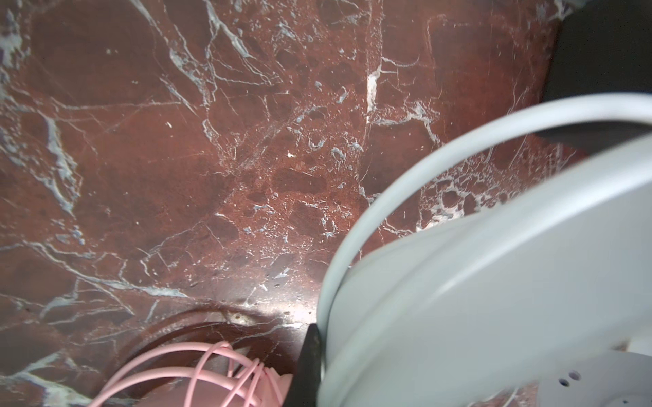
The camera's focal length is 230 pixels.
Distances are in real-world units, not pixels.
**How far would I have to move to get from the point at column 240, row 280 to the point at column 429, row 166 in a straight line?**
210 millimetres

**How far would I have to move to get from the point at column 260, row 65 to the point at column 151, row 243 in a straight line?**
173 millimetres

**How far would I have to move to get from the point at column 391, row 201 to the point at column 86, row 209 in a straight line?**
237 millimetres

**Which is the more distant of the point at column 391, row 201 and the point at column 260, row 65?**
The point at column 260, row 65

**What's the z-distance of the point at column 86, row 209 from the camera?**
181 millimetres

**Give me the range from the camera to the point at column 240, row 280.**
223 millimetres

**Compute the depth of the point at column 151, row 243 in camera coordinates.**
197 millimetres

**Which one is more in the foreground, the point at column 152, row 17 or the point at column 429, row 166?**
The point at column 429, row 166

